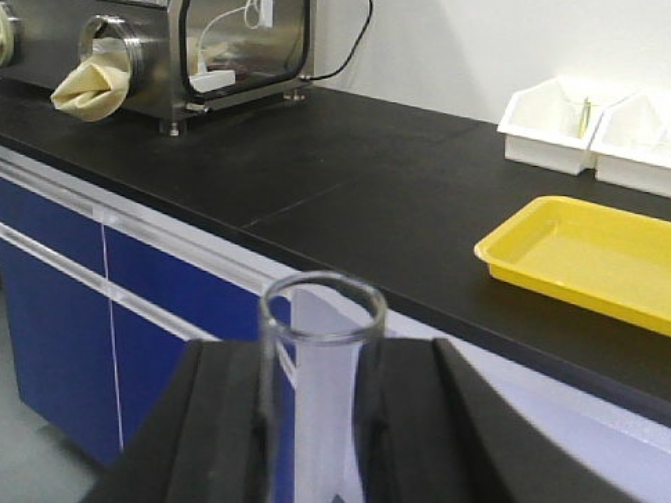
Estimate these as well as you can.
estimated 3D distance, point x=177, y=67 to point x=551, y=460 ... 1211 mm.
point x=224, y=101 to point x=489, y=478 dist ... 1325 mm.
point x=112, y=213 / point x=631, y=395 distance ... 807 mm.
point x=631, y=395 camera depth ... 645 mm.
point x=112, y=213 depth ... 1107 mm.
